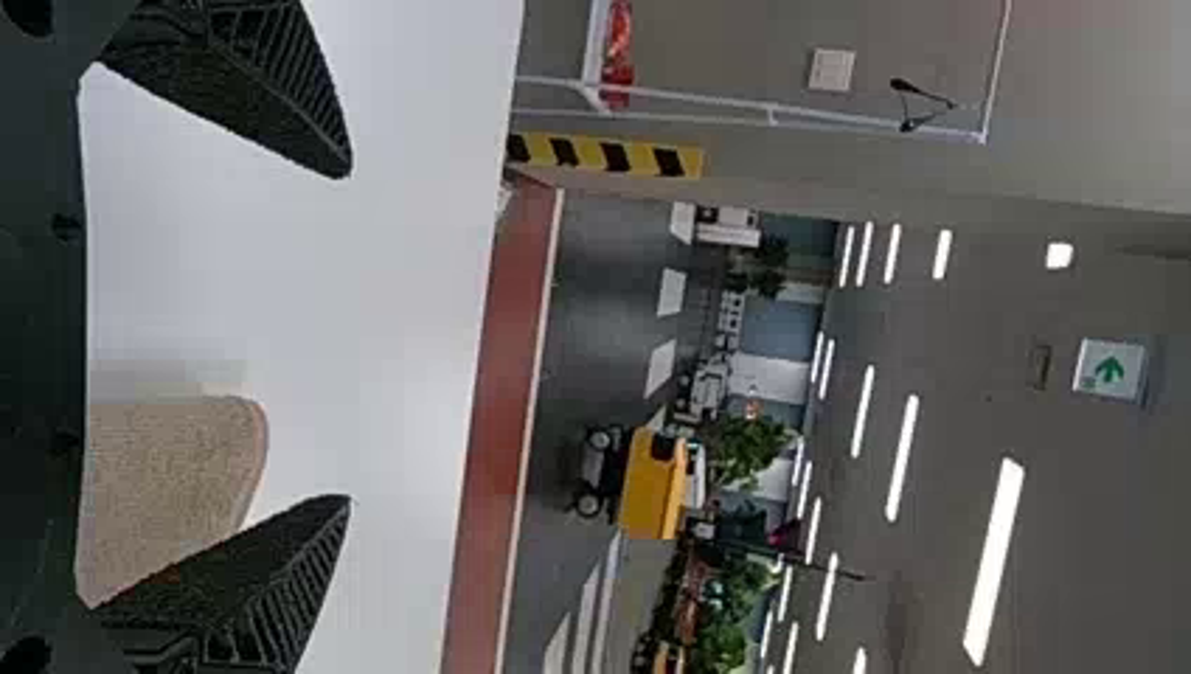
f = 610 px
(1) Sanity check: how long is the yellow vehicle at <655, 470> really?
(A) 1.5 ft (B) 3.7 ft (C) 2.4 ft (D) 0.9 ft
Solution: (C)
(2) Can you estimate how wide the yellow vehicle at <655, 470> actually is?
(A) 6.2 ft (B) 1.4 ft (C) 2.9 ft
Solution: (B)
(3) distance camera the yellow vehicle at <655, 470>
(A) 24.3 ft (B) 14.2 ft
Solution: (B)
